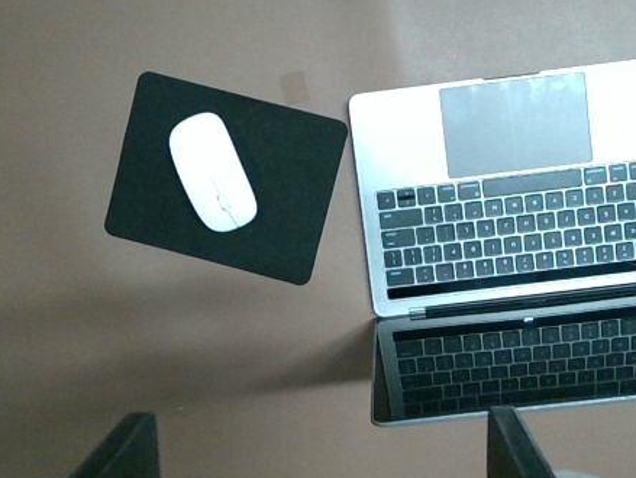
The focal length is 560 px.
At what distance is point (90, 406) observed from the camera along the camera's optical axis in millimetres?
590

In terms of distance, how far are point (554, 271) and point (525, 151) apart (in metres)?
0.12

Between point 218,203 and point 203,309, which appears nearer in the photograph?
point 218,203

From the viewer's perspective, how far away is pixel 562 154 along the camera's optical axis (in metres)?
0.50

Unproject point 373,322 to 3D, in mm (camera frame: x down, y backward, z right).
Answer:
(80, -546, 54)

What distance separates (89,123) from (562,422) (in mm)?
543

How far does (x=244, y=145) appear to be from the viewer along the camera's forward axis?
1.762 ft

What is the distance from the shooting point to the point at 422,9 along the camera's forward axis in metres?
0.50

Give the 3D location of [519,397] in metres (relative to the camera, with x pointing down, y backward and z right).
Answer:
(0.102, -0.356, 0.129)

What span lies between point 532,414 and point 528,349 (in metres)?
0.15

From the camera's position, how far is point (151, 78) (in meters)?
0.54

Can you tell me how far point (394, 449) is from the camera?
1.838ft

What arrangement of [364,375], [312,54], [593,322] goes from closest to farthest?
[593,322] < [312,54] < [364,375]

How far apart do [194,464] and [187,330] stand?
137 millimetres

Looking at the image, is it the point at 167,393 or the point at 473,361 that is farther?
the point at 167,393

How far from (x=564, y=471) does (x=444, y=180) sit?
0.31 metres

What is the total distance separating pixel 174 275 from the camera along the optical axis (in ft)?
1.85

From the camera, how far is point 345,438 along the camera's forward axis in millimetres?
564

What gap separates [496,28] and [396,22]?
0.304 ft

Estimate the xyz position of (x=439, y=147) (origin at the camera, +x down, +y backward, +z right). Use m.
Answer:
(-0.086, -0.513, 0.113)

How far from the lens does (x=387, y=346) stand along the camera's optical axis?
0.47 m

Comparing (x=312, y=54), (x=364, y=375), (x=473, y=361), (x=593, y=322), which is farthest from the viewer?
(x=364, y=375)

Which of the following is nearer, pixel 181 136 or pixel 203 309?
pixel 181 136
